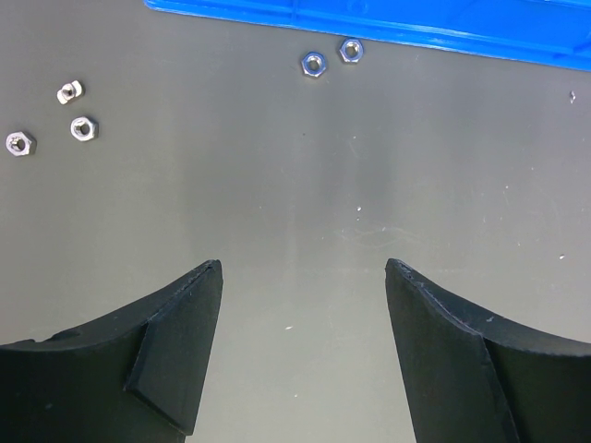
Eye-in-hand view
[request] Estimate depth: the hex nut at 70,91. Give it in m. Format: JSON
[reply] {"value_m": 0.210}
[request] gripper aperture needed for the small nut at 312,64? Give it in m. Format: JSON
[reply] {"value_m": 0.015}
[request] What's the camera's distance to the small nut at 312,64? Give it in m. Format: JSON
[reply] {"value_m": 0.217}
